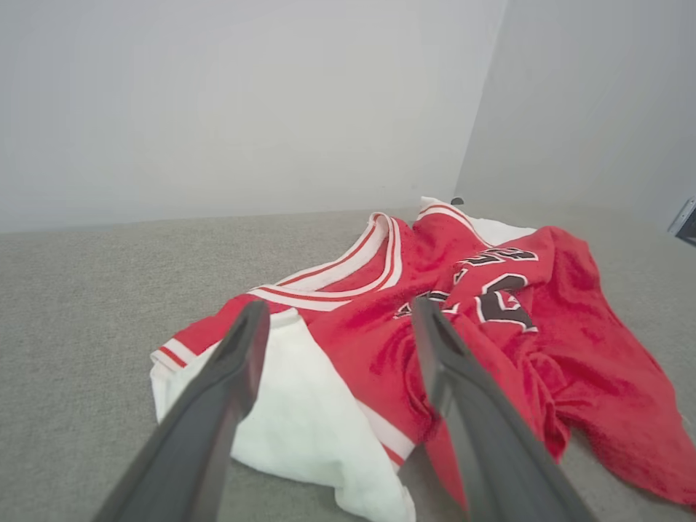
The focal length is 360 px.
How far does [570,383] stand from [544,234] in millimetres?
130

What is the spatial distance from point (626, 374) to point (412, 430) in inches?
6.14

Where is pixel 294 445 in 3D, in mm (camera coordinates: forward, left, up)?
(175, 26, -90)

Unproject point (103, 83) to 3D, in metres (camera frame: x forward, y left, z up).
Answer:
(0.441, 0.317, 0.231)

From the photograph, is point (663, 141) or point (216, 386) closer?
point (216, 386)

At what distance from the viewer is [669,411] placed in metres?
0.22

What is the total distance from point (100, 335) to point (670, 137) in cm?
127.6

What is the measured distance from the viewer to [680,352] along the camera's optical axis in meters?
0.30

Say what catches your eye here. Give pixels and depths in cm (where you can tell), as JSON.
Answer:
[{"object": "red chest", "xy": [535, 305]}, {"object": "sleeve", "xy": [303, 420], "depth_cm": 18.0}]

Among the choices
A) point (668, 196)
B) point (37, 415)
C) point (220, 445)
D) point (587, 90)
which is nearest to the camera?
point (220, 445)

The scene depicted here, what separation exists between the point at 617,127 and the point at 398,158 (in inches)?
23.06

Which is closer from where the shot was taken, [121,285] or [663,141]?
[121,285]

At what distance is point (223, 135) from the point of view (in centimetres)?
53.1

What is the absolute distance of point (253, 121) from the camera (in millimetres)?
534

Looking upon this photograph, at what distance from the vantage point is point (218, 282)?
0.32m

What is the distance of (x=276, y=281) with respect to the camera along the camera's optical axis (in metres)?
0.32

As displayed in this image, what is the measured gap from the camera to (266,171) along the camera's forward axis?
0.58m

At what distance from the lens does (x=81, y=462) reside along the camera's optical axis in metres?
0.18
